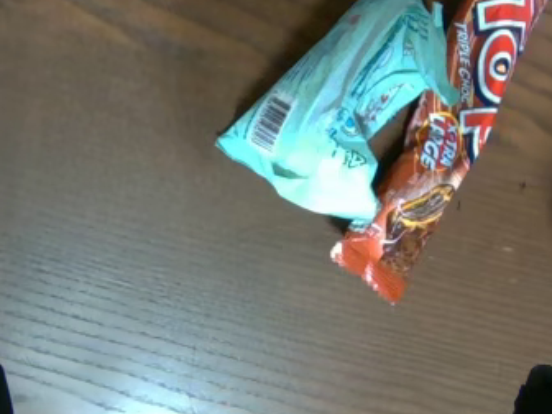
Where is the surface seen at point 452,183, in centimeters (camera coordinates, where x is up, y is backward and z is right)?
(1.1, -25.1, 8.2)

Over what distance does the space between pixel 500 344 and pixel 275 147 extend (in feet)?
0.57

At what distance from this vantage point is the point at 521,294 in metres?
0.30

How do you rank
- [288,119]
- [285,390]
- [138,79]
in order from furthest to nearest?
[285,390]
[138,79]
[288,119]

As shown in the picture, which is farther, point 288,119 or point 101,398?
point 101,398

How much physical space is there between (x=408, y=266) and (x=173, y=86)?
145mm

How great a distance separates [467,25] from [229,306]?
0.18 metres

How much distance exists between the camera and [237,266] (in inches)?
10.69

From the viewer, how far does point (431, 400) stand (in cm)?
29.5

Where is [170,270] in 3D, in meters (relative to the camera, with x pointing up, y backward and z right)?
(-0.032, -0.266, -0.053)

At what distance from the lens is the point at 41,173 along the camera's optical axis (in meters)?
0.25

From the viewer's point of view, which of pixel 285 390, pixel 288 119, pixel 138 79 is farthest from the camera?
pixel 285 390

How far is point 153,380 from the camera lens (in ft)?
0.88

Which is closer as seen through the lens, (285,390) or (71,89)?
(71,89)

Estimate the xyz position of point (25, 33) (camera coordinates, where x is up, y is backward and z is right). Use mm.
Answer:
(81, -245, -118)

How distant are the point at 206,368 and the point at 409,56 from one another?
0.18 m

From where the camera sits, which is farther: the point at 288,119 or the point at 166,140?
the point at 166,140

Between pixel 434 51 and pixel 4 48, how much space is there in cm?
19.7

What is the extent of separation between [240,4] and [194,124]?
0.06 metres

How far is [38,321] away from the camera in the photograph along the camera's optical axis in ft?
0.84

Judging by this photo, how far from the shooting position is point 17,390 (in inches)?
10.16

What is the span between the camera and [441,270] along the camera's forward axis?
0.29 m

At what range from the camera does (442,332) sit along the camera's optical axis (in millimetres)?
293
